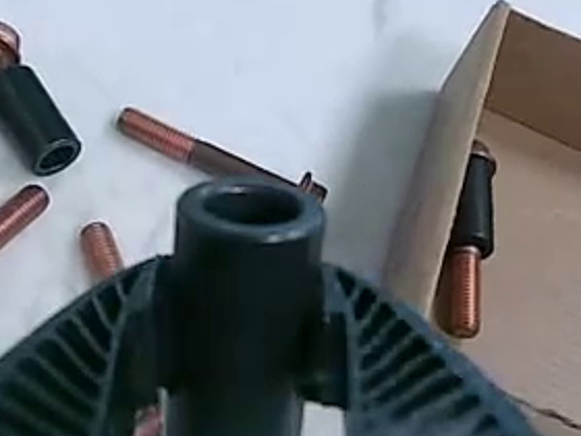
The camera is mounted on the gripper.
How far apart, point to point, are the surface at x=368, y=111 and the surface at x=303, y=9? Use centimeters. around 5.6 centimeters
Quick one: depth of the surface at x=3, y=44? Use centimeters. around 30.8 centimeters
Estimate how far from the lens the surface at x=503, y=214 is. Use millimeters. around 348 millimeters
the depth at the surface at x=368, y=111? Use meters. around 0.360 meters
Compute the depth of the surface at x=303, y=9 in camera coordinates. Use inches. around 15.0 inches
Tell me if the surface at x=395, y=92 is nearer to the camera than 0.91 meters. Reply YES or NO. YES
